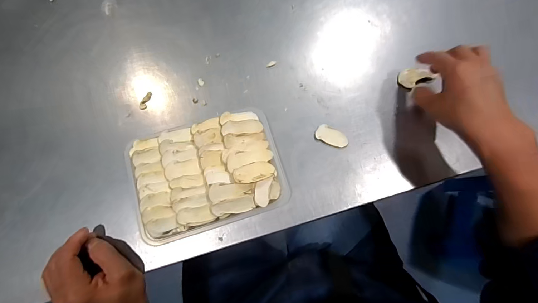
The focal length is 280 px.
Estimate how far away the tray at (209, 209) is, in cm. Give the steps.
Edge pixels: (136, 197), (277, 153)
Real size ≈ 18.6 cm
Size in pixels = sqrt((277 - 136)^2 + (197 - 153)^2) = 148 px
Distance from the camera = focal length * real size / size in pixels = 280 * 18.6 / 148 = 35.2 cm
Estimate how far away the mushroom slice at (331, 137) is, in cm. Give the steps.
Edge pixels: (316, 129), (348, 144)
Real size ≈ 4.8 cm
Size in pixels = sqrt((348 - 316)^2 + (144 - 129)^2) = 35 px
Distance from the camera = focal length * real size / size in pixels = 280 * 4.8 / 35 = 38.4 cm
